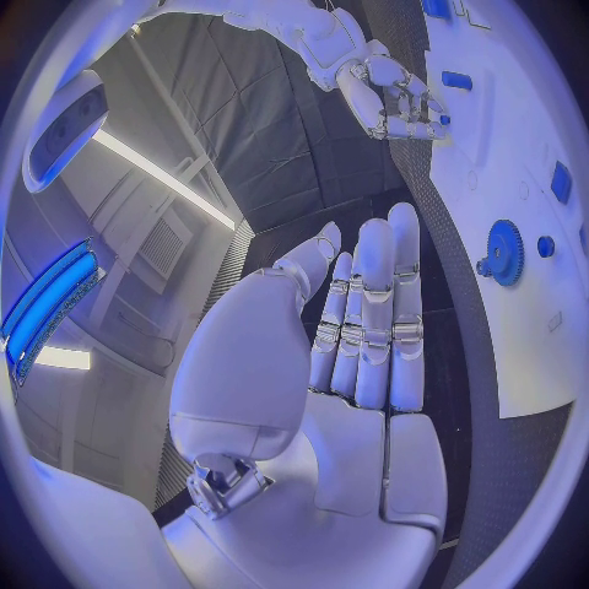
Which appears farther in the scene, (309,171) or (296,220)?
(296,220)

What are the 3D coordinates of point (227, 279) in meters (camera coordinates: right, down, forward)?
(-0.582, -0.115, 1.311)

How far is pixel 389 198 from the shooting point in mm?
979

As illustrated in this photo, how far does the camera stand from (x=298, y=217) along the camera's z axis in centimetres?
126.2

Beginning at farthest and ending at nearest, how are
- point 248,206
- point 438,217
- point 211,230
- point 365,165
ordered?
point 211,230
point 248,206
point 365,165
point 438,217

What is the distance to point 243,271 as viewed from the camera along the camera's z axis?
4.035 feet

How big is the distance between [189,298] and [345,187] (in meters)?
1.800

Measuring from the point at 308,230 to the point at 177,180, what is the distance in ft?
3.789

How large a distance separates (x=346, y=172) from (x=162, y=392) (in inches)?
85.46

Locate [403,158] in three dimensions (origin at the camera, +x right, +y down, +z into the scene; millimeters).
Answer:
(350, -364, 411)

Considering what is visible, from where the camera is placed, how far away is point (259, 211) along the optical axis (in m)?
1.243

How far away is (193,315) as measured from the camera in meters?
1.620

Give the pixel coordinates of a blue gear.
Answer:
(504, 250)

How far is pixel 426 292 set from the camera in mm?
719

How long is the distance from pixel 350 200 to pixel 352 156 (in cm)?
26.7

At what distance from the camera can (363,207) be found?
3.368ft

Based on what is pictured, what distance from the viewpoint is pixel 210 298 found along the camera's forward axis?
4.300 feet

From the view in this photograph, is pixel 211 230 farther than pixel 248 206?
Yes
